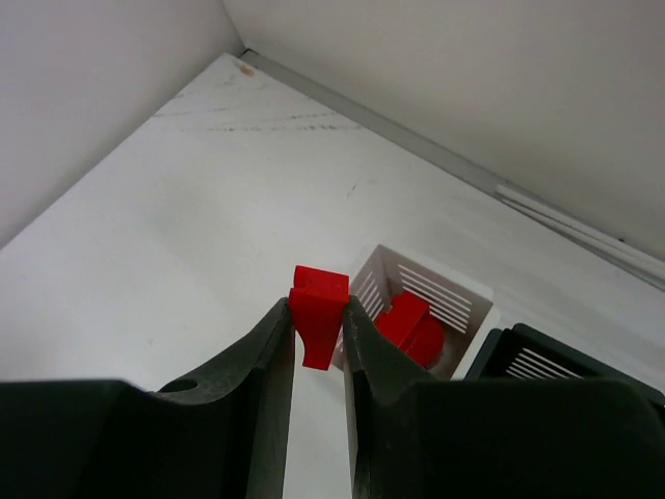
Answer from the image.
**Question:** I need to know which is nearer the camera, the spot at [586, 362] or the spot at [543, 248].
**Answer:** spot at [586, 362]

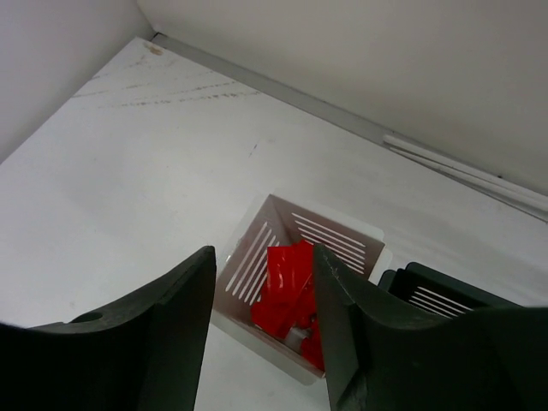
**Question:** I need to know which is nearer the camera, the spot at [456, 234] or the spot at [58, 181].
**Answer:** spot at [456, 234]

